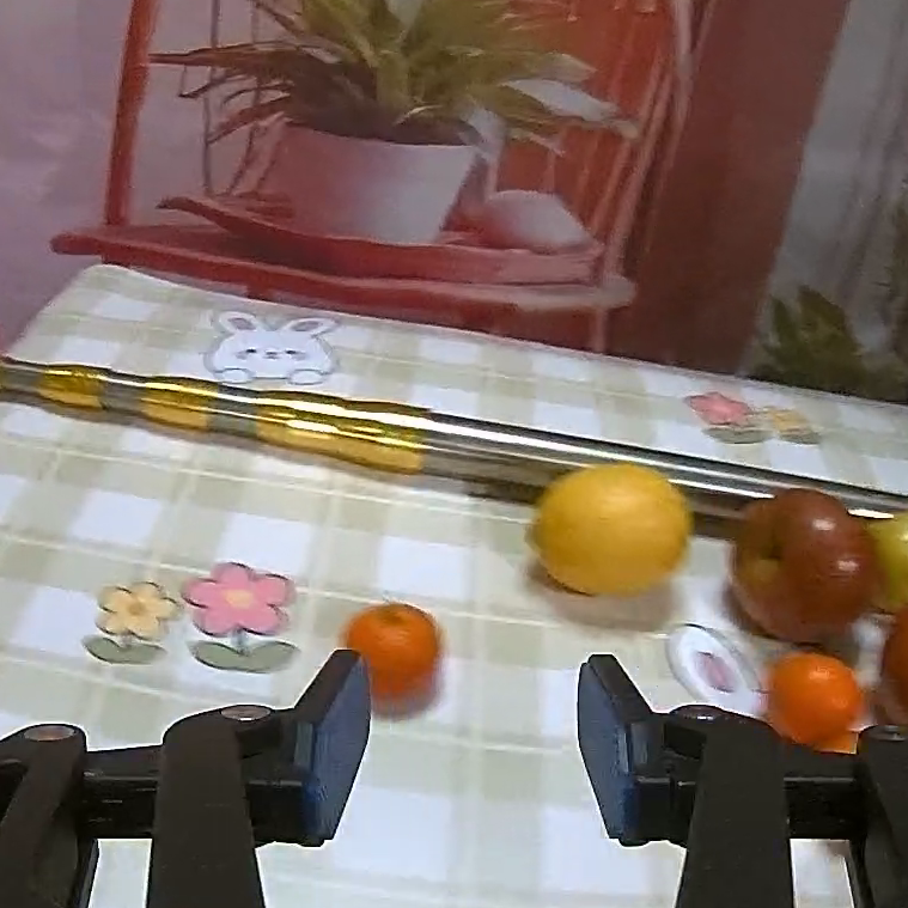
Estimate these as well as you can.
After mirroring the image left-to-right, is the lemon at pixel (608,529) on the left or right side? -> left
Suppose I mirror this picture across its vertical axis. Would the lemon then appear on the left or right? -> left
